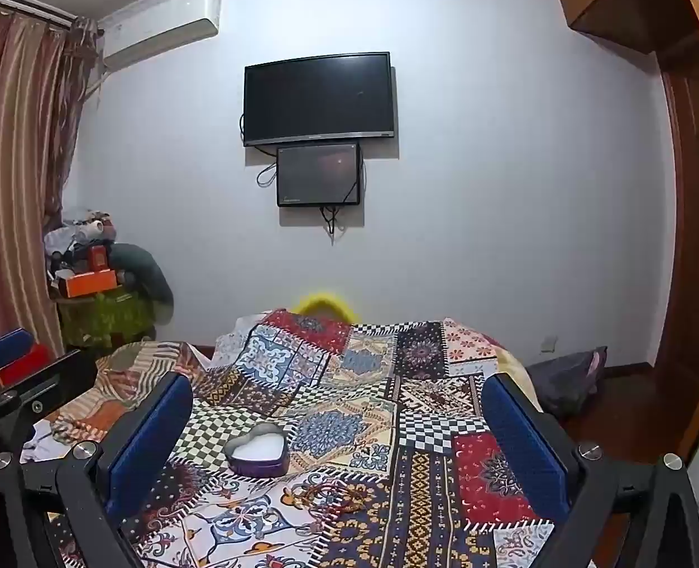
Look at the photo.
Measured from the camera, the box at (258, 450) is 0.46 m away.
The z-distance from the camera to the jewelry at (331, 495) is 0.36 m.
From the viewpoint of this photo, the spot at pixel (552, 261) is 1.53 m away.
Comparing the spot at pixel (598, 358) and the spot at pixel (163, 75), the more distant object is the spot at pixel (163, 75).
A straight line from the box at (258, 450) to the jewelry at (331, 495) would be 0.16 m long.
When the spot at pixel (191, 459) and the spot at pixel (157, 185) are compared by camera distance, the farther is the spot at pixel (157, 185).
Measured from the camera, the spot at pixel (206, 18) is 1.33 m away.
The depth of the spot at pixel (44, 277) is 1.34 m.
